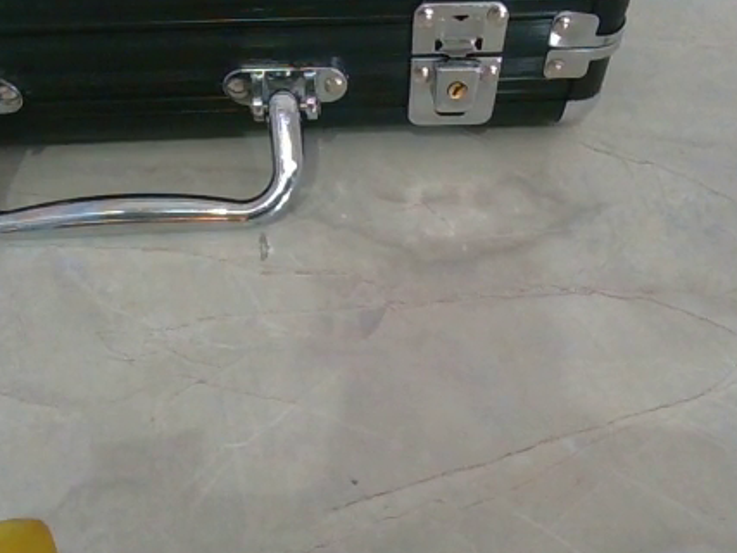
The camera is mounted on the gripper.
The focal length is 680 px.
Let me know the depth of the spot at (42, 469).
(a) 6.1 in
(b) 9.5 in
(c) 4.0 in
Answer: (a) 6.1 in
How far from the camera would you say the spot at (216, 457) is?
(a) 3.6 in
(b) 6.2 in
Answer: (b) 6.2 in
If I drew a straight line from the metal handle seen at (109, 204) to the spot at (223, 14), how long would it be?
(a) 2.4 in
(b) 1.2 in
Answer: (a) 2.4 in
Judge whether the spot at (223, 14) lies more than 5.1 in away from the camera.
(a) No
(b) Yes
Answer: (b) Yes
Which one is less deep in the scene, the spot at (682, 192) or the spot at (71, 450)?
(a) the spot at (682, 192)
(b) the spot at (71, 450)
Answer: (b) the spot at (71, 450)
